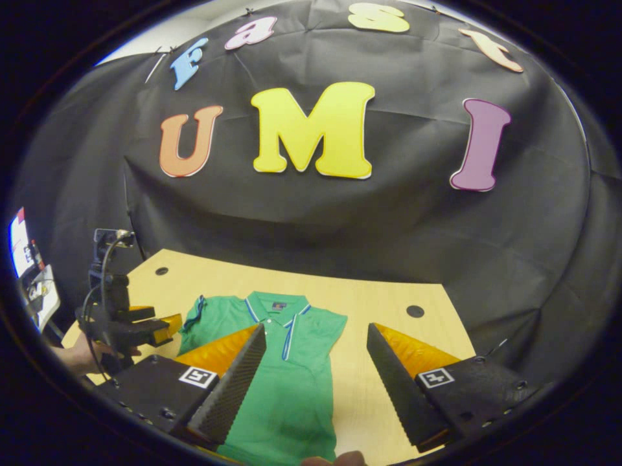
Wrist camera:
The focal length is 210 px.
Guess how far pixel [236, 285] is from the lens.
0.594 meters
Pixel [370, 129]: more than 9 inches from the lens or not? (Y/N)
Y
